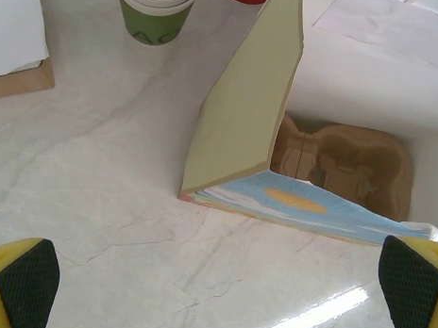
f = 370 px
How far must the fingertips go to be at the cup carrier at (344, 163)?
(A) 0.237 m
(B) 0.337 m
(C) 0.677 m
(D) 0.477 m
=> B
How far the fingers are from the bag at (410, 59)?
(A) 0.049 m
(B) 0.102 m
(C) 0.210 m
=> C
